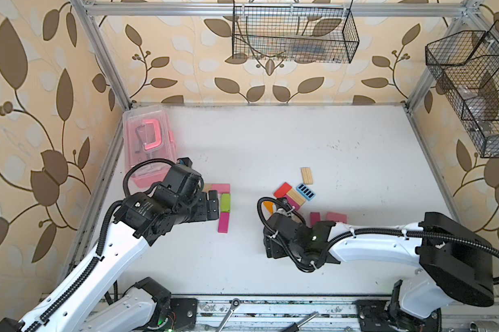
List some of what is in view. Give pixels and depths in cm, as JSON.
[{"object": "silver wrench on rail", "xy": [236, 303], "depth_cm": 77.3}, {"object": "metal pipe fitting", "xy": [489, 330], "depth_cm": 69.4}, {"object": "black handled screwdriver", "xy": [295, 328], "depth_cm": 72.6}]
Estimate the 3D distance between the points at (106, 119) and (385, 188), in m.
0.996
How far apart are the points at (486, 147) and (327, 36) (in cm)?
52.2
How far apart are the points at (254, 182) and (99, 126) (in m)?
0.592
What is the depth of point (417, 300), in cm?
58.1
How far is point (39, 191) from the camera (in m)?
0.752
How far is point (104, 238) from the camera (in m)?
0.463
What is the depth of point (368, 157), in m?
1.069
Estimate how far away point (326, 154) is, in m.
1.088
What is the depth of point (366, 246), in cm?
52.9
